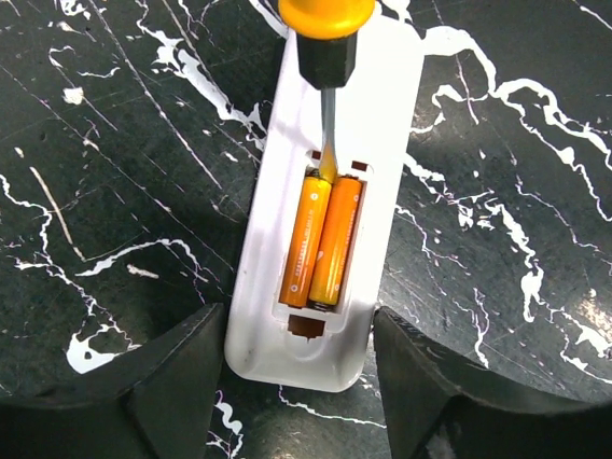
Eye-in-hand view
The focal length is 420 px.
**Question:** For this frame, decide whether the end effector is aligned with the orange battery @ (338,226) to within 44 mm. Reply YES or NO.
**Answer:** YES

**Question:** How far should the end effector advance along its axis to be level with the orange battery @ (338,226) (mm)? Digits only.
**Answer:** 18

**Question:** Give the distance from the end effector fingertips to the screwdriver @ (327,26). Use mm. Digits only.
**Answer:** 94

